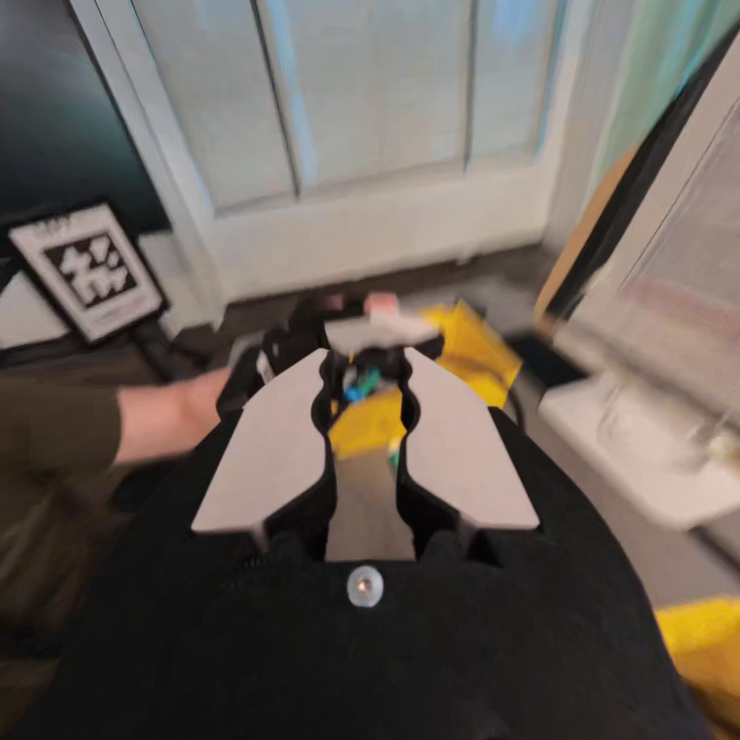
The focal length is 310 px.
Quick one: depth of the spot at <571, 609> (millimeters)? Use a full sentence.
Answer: The estimated depth of the spot at <571, 609> from the camera is 51 mm.
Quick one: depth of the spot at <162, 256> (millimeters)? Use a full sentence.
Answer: The estimated depth of the spot at <162, 256> from the camera is 2389 mm.
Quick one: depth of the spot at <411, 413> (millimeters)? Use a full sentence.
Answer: The estimated depth of the spot at <411, 413> from the camera is 97 mm.
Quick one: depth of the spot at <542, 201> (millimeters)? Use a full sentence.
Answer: The estimated depth of the spot at <542, 201> from the camera is 3097 mm.
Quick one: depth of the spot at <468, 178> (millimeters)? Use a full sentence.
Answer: The estimated depth of the spot at <468, 178> from the camera is 2820 mm.
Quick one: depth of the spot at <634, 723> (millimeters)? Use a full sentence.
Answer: The estimated depth of the spot at <634, 723> from the camera is 38 mm.
